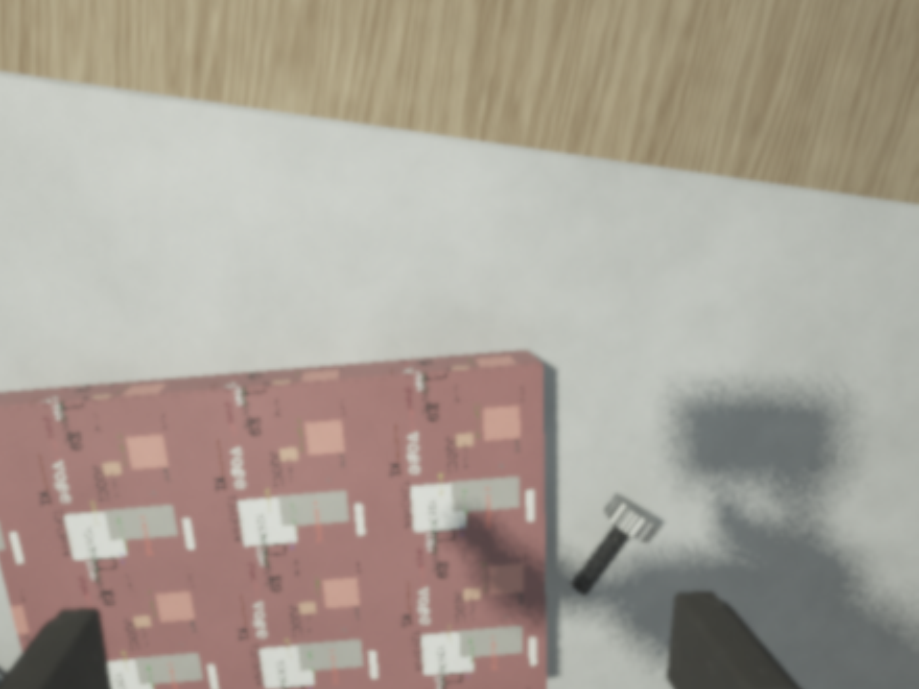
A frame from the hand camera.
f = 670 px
(1) How far is the book displaced sideways from the gripper fingers? Roughly is fine. Write numbers in words.
Solution: Four centimetres to the left
(2) Robot, how far are your fingertips from the bolt? Roughly is fine. Write numbers in words.
Solution: Twenty-two centimetres
(3) What's the horizontal offset of the point at [840, 472] from the tool tip in this view? Roughly is fine. Write numbers in words.
Solution: Twenty-two centimetres to the right
(4) How far ahead of the fingertips is the book, measured along the gripper's pointing direction? Roughly is fine. Write numbers in words.
Solution: Sixteen centimetres
(5) my fingertips and the point at [385, 161]: how far apart? Roughly is fine. Write numbers in words.
Solution: Twenty-one centimetres
